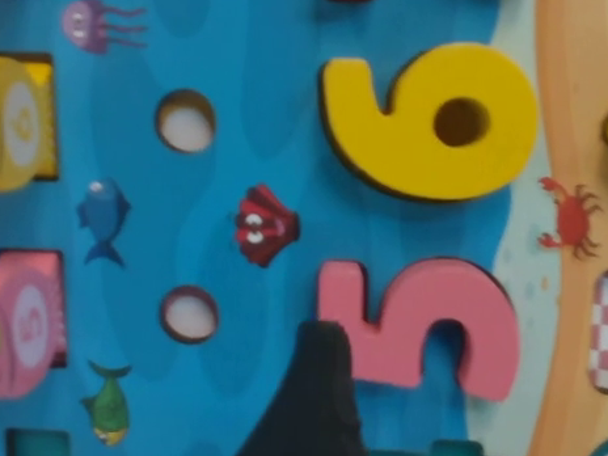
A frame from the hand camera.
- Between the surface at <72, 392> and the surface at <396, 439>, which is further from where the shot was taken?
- The surface at <72, 392>.
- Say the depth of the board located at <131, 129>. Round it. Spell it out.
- Fifteen centimetres.
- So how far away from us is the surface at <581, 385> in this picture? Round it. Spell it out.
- Sixteen centimetres.
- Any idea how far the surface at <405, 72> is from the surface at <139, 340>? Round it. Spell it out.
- Seven centimetres.
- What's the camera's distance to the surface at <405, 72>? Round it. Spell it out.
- Fourteen centimetres.
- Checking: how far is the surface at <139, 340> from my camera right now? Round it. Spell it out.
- Sixteen centimetres.
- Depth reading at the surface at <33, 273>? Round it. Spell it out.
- Fourteen centimetres.
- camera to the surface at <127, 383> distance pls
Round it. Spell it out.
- Sixteen centimetres.
